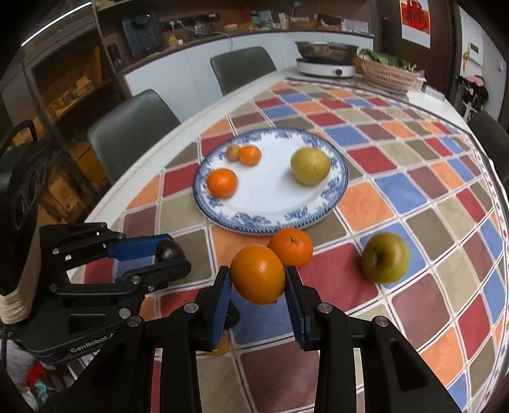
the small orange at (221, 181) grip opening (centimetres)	4
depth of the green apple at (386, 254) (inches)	5
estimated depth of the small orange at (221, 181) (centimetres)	23
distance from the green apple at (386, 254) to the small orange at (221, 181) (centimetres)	19
